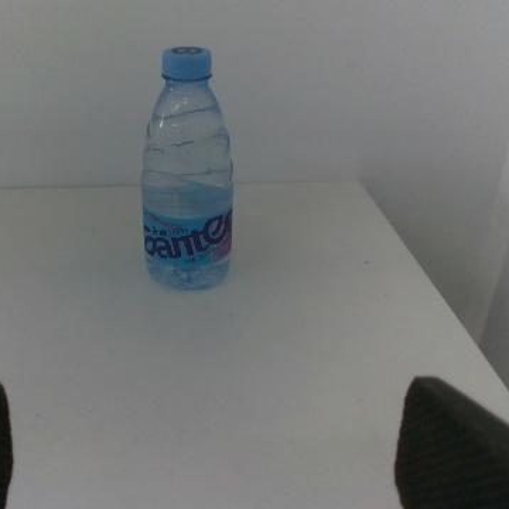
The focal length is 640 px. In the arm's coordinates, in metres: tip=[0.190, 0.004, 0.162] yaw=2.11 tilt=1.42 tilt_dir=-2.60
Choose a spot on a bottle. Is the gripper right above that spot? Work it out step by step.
Bottle: pixel (188, 168)
Where the gripper would land: below the image
Offset right in the image ~ 0.004 m
Offset up in the image ~ 0.303 m
Image right, in the arm's axes = (cos(yaw), sin(yaw)) = (cos(2.11), sin(2.11)) = (-0.513, 0.858)
Image up, in the arm's axes = (-sin(yaw), cos(yaw)) = (-0.858, -0.513)
Move = offset right * image right + offset up * image up = 0.004 * (-0.513, 0.858) + 0.303 * (-0.858, -0.513) = (-0.262, -0.152) m
Target = tip + move = (0.190, 0.004) + (-0.262, -0.152) = (-0.072, -0.148) m
Distance to move = sqrt((-0.262)**2 + (-0.152)**2) = 0.303 m
Lined up (within 0.02 m)? 0.303 >= 0.02, so no
